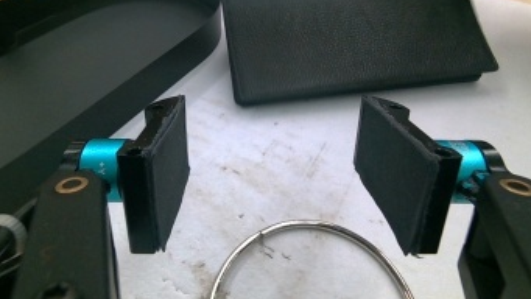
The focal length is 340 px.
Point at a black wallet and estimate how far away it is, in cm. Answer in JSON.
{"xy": [355, 28], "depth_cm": 23.9}
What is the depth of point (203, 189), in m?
0.183
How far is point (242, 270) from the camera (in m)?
0.153
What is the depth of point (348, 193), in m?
0.183
